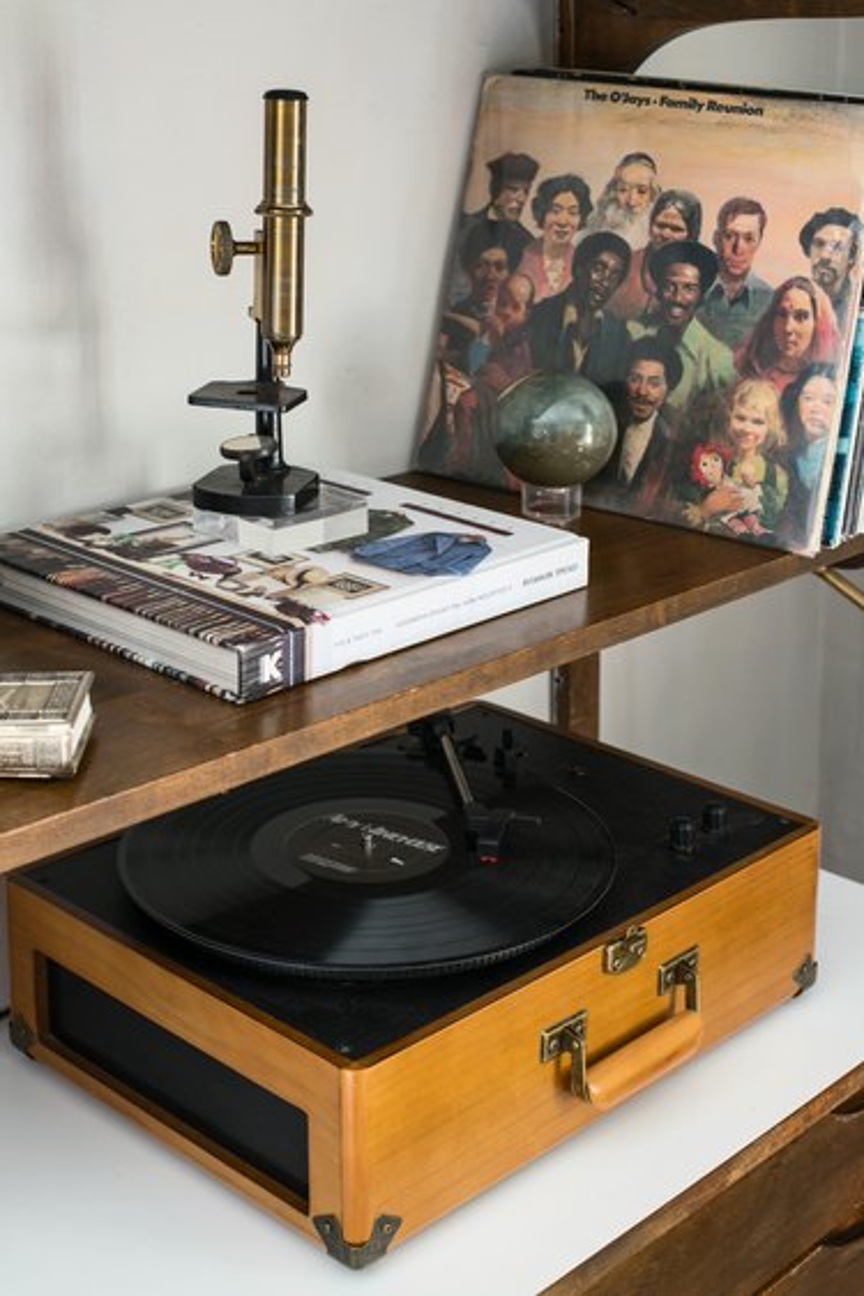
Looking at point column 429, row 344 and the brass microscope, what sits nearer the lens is the brass microscope.
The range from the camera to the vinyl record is 1.92 metres.
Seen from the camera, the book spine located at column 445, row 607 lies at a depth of 1.83 metres.
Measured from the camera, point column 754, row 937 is 2.01 metres away.
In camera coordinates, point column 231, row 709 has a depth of 1.74 metres.
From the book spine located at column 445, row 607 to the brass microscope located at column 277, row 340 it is 0.20 metres.
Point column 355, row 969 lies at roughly 1.82 metres from the camera.
